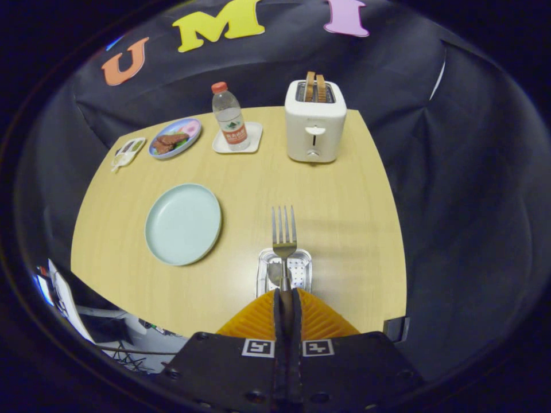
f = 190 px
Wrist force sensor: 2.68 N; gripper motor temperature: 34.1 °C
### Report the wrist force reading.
The wrist force reading is 2.68 N.

### Determine whether the pale green plate near (183,223) is positioned farther from the camera than the white toaster near (315,121). Write 1 for yes and 0 for no.
1

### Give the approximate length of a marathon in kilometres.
About 42 kilometres

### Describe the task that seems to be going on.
The gripper seems to be picking up or placing a fork at a table set with food and dishes.

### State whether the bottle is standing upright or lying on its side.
The bottle is standing upright.

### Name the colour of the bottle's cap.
The bottle's cap is red.

